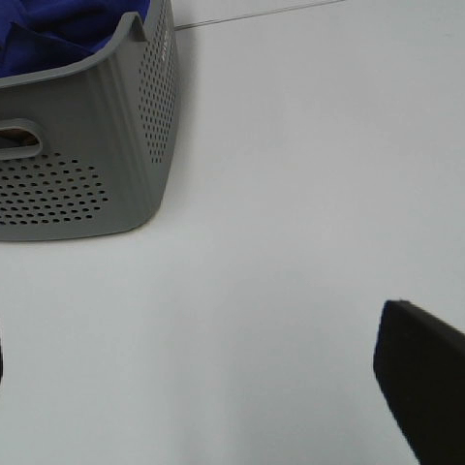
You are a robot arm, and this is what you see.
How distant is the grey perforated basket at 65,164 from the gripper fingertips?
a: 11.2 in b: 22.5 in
a
